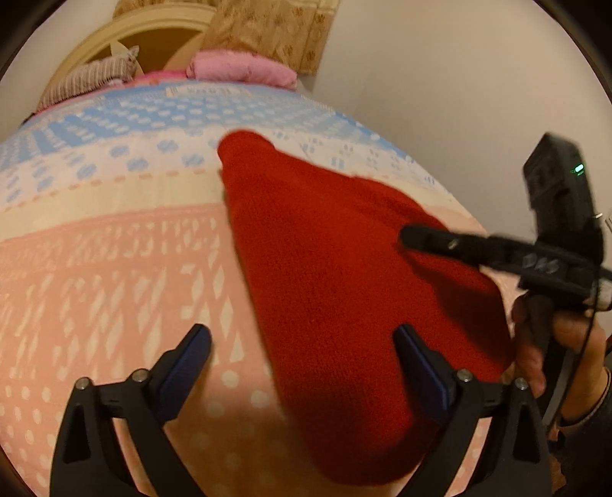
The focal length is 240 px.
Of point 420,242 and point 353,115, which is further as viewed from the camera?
point 353,115

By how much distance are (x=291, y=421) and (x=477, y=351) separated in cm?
13.1

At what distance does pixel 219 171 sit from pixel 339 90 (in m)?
1.933

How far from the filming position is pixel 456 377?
6.8 centimetres

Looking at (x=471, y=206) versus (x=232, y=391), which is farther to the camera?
(x=471, y=206)

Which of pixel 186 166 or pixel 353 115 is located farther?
pixel 353 115

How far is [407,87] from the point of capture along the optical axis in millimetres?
1151

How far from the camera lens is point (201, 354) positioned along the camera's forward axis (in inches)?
4.03

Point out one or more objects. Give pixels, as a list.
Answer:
- red knitted garment [344,275]

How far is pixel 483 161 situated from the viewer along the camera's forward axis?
863 mm

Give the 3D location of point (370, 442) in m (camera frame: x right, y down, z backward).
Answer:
(0.032, 0.081, -0.079)

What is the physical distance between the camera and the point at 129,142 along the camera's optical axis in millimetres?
272

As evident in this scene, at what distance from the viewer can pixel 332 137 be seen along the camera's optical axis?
48.8 cm

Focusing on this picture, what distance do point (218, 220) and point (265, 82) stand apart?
3.717ft

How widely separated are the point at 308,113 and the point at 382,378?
735 mm

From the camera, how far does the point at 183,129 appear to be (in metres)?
0.336

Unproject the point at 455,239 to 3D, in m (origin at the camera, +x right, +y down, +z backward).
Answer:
(0.103, -0.014, -0.130)

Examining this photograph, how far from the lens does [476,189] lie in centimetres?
94.5
